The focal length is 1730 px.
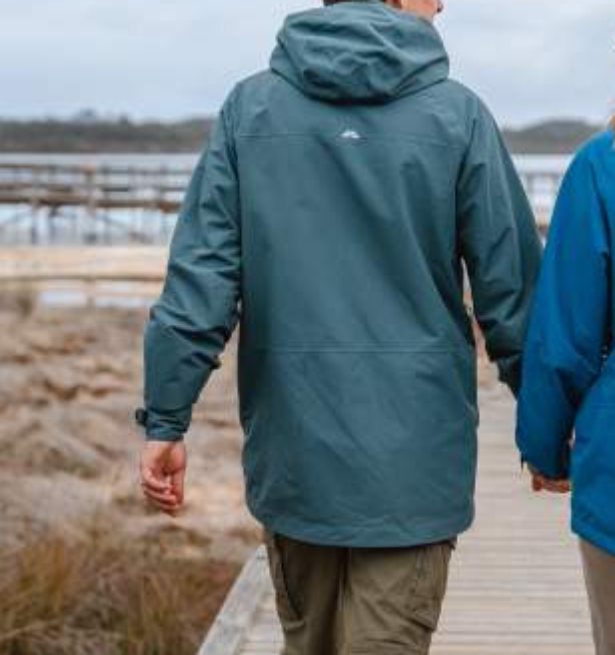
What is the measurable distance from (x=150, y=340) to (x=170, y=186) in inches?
1548

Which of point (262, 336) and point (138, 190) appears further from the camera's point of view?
point (138, 190)

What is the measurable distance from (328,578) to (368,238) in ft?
1.81

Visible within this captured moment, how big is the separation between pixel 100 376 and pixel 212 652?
10.7 meters

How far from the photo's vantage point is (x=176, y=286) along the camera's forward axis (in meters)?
2.59

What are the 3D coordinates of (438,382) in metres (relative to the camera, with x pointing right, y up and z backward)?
(0.20, -0.08, -2.59)

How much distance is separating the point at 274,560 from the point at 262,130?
684 millimetres

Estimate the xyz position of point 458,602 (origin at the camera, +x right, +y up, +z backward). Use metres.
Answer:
(0.48, -0.87, -5.47)

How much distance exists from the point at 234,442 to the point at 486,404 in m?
2.12

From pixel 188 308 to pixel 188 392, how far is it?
13 centimetres

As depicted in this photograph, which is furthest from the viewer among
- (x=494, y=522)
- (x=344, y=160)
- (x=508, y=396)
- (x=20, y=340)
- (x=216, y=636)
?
(x=20, y=340)

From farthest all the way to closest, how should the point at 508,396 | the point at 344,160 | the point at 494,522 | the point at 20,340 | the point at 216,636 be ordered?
the point at 20,340 > the point at 508,396 > the point at 494,522 > the point at 216,636 > the point at 344,160

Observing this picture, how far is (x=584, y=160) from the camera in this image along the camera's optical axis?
246 centimetres

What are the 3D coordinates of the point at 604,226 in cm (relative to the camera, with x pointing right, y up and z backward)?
(42, 14, -244)

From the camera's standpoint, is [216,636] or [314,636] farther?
[216,636]

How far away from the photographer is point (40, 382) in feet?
47.1

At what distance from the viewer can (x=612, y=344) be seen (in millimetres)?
2510

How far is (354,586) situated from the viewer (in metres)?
2.64

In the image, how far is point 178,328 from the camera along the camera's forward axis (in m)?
2.57

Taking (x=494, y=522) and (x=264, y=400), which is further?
(x=494, y=522)

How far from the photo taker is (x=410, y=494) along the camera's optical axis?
101 inches

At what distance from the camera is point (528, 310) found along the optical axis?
2628mm

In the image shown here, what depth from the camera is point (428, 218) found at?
258 centimetres
